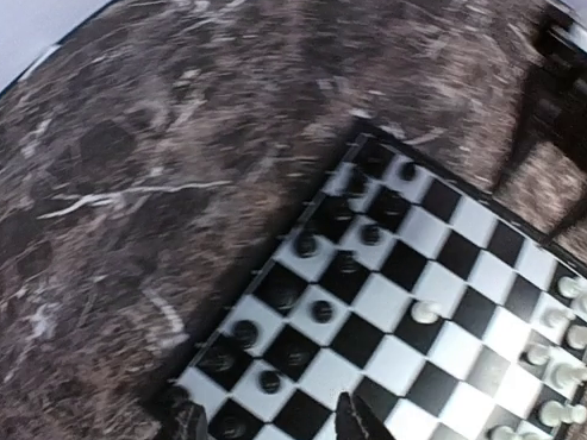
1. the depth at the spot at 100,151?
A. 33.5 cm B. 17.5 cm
A. 33.5 cm
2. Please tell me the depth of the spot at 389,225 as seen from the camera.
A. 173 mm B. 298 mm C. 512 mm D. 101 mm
B. 298 mm
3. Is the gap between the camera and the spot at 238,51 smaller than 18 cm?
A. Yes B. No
B. No
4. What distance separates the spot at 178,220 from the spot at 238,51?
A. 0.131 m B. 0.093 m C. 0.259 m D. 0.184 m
D. 0.184 m
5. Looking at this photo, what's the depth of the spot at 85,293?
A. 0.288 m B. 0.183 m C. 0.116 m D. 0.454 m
A. 0.288 m
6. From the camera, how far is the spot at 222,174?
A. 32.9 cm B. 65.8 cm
A. 32.9 cm
